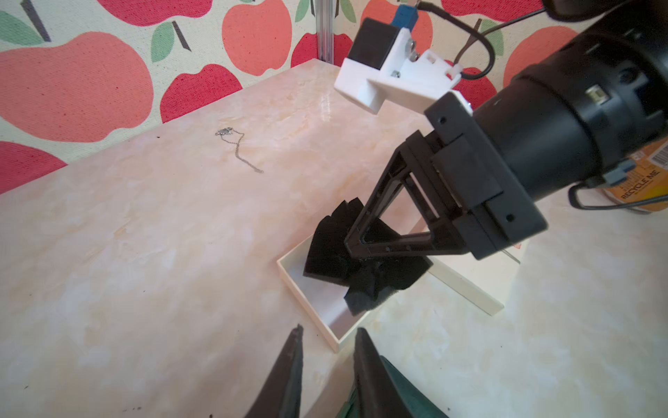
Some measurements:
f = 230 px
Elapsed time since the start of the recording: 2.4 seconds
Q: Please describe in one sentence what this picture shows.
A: A black robotic arm with a gripper is positioned over a small, shallow white box on a pale, marbled surface, in front of a backdrop patterned with red and orange apples.
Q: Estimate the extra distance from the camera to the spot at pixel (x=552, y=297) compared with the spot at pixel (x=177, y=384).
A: 43 mm
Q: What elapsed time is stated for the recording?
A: The stated elapsed time is 2.4 seconds.
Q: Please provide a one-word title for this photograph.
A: Robotics
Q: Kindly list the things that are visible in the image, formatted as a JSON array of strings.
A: ["black robotic arm with gripper", "shallow white box", "black angular object at the gripper", "thin grey chain or cord", "pale marbled surface", "apple-patterned backdrop", "white camera-like device", "black cables", "dark gripper fingers at the lower edge", "orange and brown item marked RECYCLE ME"]
